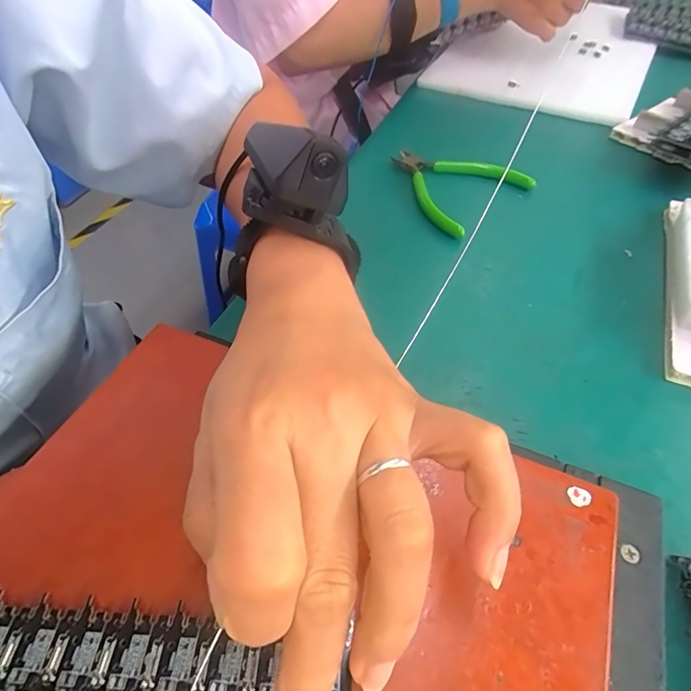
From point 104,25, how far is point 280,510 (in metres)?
0.233

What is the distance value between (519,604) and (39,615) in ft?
0.540

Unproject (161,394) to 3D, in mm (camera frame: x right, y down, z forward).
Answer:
(-86, 23, 201)

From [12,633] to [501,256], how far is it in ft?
1.048

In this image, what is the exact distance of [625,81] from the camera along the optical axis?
1.670 feet

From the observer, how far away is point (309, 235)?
0.673 ft

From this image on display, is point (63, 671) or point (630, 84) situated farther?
point (630, 84)

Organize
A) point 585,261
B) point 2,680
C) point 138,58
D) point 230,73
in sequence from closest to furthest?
point 2,680, point 138,58, point 230,73, point 585,261

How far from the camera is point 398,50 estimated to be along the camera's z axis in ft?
1.582

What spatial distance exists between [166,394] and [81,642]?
9.5 cm

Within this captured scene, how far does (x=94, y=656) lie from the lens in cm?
13.9

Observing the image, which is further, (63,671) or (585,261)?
(585,261)

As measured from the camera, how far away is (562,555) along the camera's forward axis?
15.9 centimetres

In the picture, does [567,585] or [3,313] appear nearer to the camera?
[567,585]

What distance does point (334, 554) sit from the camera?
11.2cm

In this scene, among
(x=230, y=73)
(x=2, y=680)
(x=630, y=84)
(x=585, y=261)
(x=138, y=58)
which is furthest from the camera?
(x=630, y=84)

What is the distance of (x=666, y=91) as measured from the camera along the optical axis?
1.678 feet

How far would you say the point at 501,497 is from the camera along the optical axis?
11.8cm

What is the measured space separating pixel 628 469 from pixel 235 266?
0.724 ft

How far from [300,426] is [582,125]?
0.461 meters

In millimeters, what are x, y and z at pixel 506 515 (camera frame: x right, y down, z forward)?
(44, 47, 118)

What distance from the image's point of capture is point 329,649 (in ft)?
0.367

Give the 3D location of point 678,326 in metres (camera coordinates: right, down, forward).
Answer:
(0.195, -0.011, 0.252)
